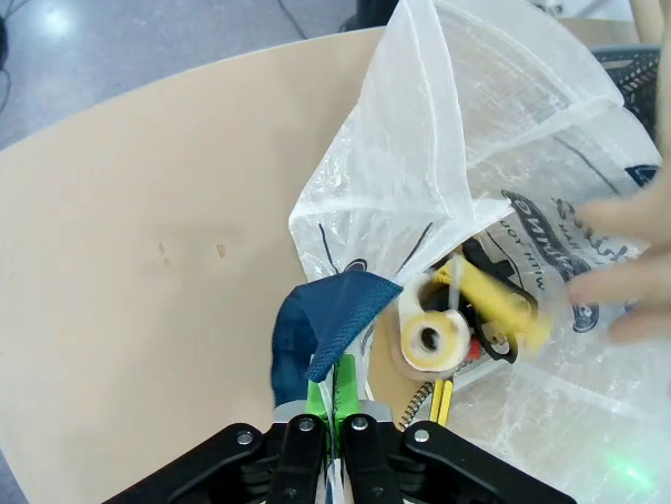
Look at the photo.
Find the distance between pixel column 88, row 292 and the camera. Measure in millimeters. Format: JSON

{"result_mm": 355}

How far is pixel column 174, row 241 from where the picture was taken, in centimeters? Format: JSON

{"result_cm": 37}

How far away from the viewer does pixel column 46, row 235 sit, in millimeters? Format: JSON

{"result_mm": 350}

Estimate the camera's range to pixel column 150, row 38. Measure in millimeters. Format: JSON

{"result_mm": 1236}

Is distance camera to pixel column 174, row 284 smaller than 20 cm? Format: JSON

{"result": false}

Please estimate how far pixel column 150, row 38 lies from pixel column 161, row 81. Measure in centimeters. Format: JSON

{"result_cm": 117}

